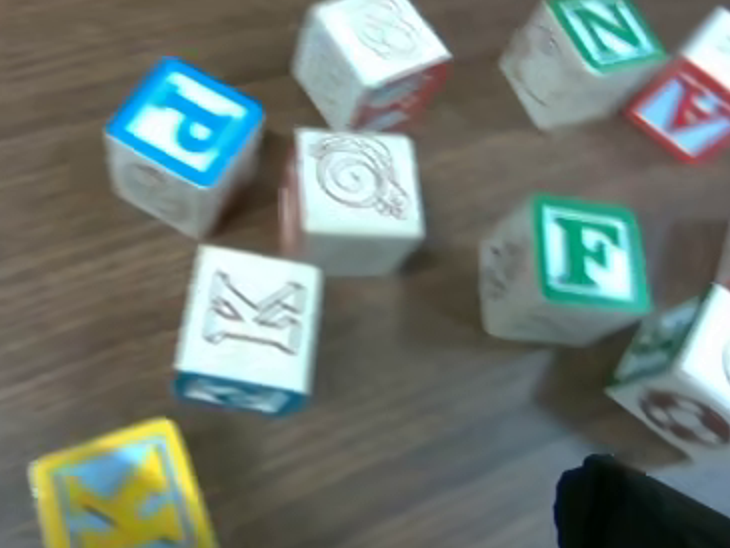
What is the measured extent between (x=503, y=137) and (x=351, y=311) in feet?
0.278

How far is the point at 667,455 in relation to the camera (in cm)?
19.6

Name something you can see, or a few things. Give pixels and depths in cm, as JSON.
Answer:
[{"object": "yellow cube", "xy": [123, 513], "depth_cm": 12.3}]

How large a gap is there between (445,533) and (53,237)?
132 millimetres

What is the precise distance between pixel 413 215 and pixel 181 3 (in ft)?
0.386

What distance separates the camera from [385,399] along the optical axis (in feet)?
0.591

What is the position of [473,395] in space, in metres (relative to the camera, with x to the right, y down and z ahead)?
(0.029, 0.033, 0.187)

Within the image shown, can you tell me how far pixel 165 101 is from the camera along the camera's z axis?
162mm

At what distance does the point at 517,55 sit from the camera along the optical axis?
227mm

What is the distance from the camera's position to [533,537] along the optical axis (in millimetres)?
177

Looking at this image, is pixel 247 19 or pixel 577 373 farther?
pixel 247 19

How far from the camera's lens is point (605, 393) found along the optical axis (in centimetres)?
19.9

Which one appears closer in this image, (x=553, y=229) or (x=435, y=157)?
(x=553, y=229)

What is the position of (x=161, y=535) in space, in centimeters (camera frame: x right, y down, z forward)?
(-4.0, 5.2, 12.4)

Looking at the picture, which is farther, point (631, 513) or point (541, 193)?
point (541, 193)

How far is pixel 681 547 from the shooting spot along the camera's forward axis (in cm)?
8.0

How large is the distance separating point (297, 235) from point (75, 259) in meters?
0.063

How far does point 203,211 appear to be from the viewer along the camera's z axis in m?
0.168
